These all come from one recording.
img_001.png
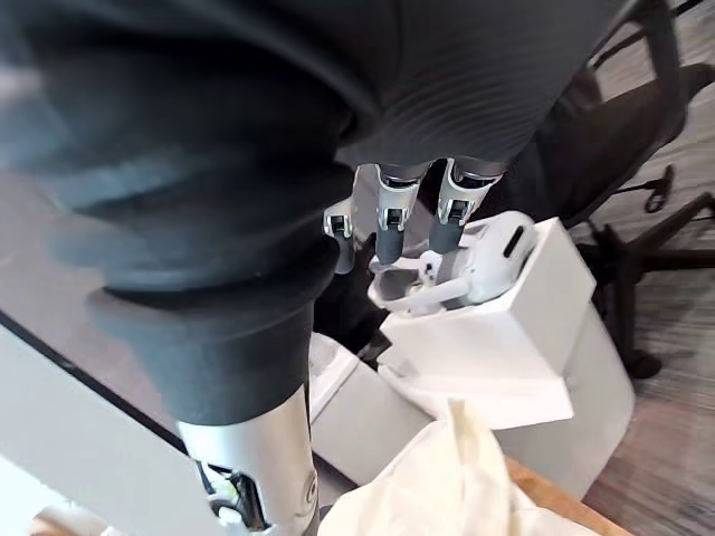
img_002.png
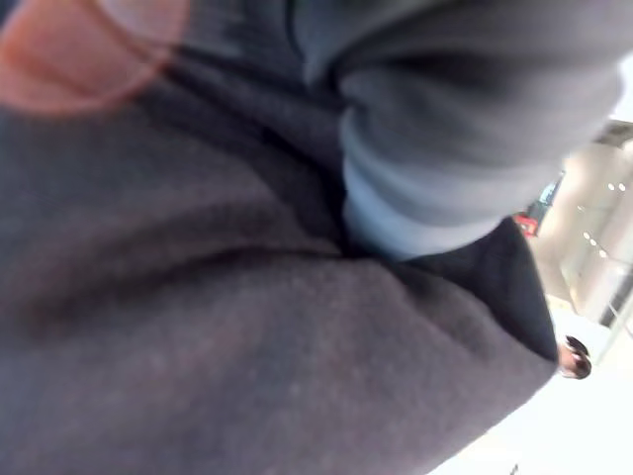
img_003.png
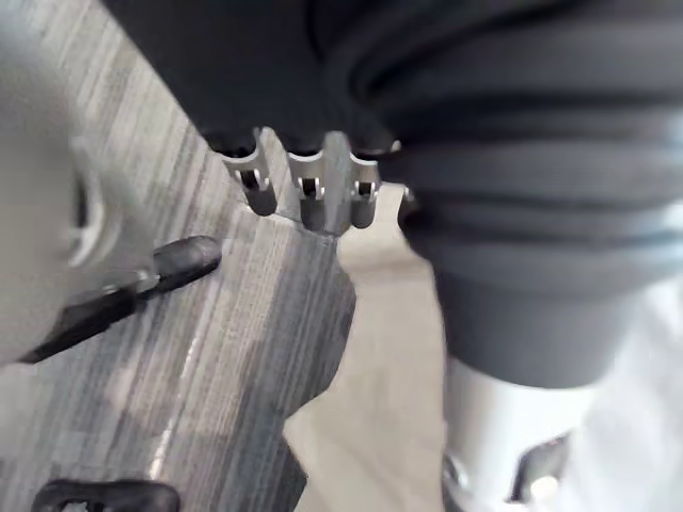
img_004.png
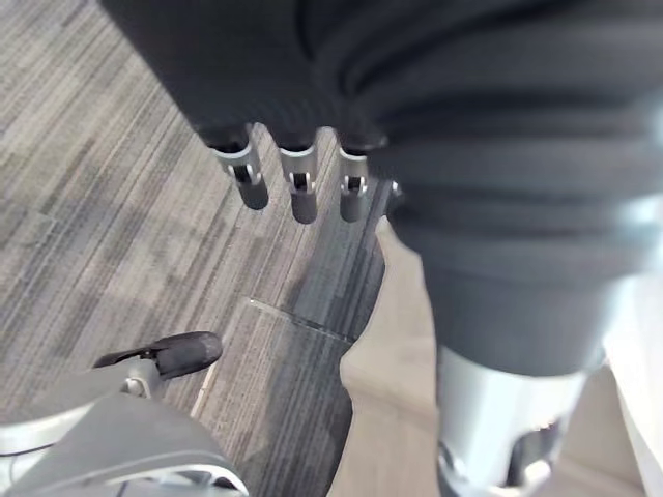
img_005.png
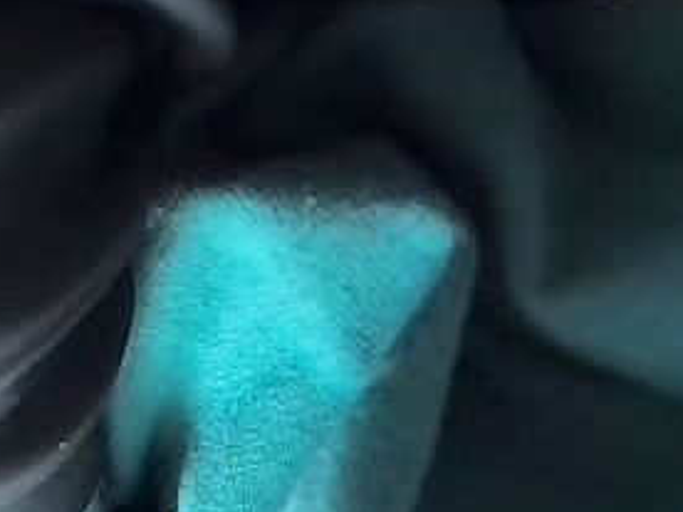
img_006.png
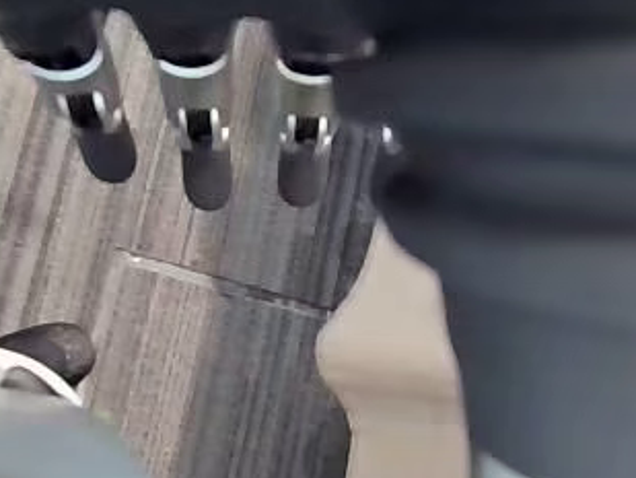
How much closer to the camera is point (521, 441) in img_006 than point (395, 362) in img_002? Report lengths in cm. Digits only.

3.1

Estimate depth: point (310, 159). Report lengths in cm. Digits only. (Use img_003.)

14.4

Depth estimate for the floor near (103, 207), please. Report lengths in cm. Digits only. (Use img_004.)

51.6

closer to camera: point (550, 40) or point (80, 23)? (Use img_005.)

point (80, 23)

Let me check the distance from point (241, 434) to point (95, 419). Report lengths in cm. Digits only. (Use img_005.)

2.0

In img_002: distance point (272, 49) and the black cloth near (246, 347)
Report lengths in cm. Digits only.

7.3

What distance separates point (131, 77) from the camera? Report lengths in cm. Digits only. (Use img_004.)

56.6

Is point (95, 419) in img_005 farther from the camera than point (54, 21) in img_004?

no

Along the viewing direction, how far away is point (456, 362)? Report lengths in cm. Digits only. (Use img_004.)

6.4

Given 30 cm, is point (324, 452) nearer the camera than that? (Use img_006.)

no

